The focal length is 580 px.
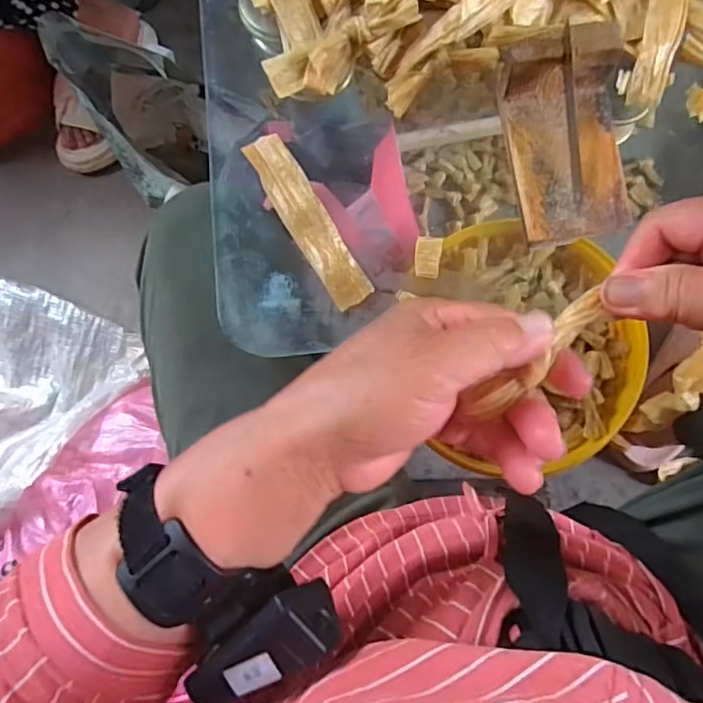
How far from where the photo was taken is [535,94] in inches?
13.51

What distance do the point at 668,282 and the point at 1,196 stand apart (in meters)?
0.97

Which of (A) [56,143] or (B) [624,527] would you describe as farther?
(A) [56,143]

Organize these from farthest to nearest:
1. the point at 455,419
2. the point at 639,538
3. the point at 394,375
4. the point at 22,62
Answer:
the point at 22,62, the point at 639,538, the point at 455,419, the point at 394,375

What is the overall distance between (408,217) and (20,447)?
1.850ft

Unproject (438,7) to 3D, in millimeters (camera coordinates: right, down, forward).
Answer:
(55, -218, 360)

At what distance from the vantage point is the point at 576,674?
22.5 cm

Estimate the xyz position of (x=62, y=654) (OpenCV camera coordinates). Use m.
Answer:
(-0.113, 0.119, 0.232)

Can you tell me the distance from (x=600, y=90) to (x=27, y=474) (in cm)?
71.5

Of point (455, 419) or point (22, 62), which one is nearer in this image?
point (455, 419)

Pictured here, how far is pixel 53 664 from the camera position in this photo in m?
0.23

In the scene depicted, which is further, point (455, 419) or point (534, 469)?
point (455, 419)

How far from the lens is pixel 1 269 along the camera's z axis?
900 millimetres

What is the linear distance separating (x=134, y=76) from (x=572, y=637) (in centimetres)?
78.5

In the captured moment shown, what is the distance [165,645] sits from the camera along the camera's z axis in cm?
24.9

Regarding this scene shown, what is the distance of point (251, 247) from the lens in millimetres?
379

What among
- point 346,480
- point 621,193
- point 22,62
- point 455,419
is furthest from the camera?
point 22,62

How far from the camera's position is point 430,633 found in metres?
0.28

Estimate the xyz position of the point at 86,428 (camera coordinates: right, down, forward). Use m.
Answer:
(-0.332, 0.096, 0.739)

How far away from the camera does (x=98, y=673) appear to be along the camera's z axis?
23.7 centimetres

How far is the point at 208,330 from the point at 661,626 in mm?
315

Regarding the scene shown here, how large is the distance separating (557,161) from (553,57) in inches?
2.25

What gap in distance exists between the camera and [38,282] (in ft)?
2.94
